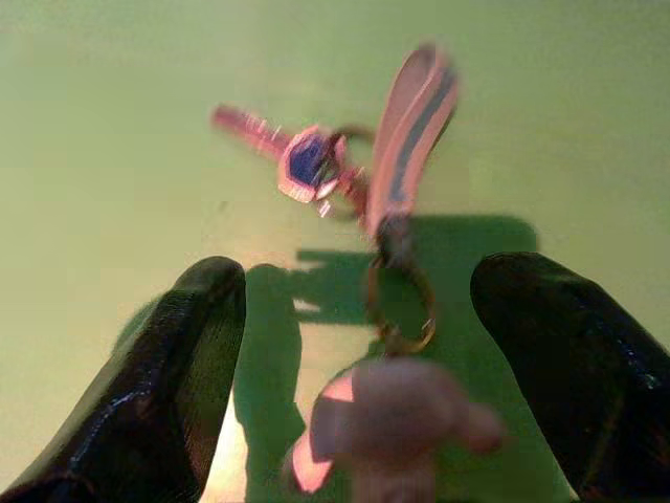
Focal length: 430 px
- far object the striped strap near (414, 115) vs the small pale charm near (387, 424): the striped strap
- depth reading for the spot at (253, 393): 10.9 centimeters
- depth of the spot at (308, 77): 12.7 centimeters
